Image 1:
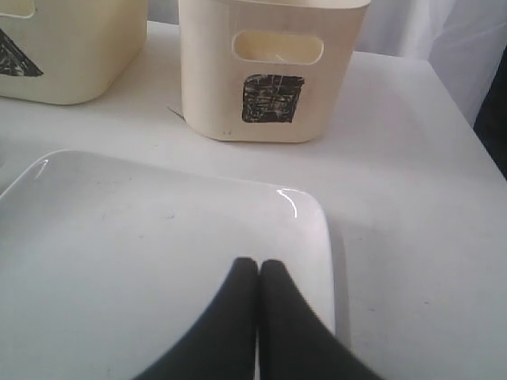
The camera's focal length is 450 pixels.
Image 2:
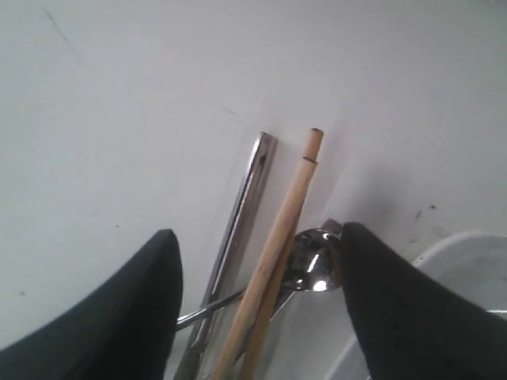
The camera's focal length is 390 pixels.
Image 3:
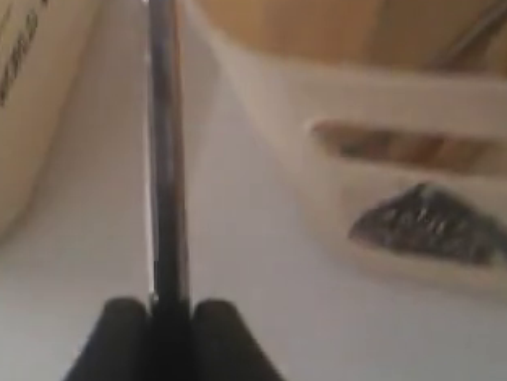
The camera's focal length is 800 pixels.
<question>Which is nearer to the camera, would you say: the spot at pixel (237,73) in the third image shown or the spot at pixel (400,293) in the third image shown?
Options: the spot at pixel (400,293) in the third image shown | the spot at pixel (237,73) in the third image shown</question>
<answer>the spot at pixel (237,73) in the third image shown</answer>
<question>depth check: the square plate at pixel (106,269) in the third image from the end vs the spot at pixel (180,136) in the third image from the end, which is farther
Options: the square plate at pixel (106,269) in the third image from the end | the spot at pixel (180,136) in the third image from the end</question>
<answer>the spot at pixel (180,136) in the third image from the end</answer>
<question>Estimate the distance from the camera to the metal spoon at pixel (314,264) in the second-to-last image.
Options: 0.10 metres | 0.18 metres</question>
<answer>0.18 metres</answer>
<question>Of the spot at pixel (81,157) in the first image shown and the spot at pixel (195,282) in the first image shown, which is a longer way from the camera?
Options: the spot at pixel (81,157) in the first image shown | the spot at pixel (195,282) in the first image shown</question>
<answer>the spot at pixel (81,157) in the first image shown</answer>
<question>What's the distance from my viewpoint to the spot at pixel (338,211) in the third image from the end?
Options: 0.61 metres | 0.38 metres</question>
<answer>0.38 metres</answer>
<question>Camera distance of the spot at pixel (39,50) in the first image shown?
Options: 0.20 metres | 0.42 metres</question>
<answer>0.42 metres</answer>
